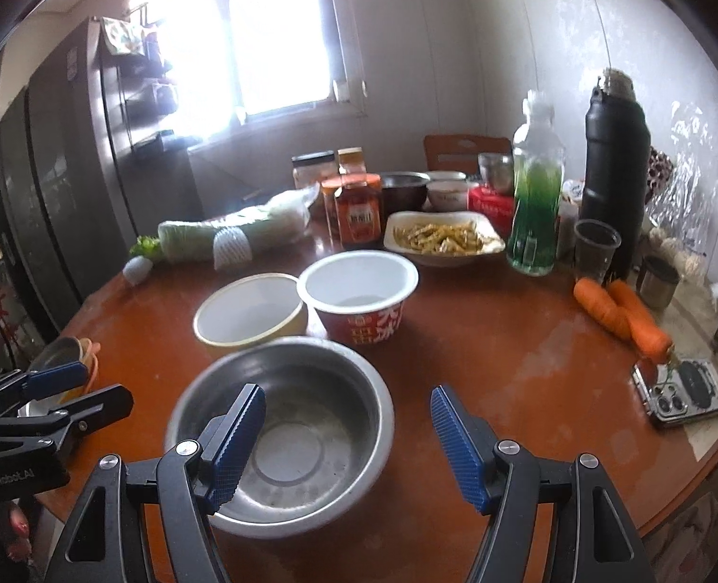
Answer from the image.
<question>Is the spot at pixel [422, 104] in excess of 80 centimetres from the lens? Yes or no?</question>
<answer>yes</answer>
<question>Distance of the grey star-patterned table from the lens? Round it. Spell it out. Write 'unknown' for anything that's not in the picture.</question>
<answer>unknown</answer>
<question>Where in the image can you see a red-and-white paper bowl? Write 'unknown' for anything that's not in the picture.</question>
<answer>[361, 295]</answer>
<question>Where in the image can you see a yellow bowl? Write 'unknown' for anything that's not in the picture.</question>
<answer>[252, 315]</answer>
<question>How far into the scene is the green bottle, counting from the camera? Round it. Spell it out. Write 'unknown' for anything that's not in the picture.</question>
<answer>thirty centimetres</answer>
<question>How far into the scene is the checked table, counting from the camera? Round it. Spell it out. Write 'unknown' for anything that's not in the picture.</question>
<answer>unknown</answer>
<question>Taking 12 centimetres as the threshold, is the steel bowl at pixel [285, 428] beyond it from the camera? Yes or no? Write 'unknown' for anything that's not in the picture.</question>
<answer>yes</answer>
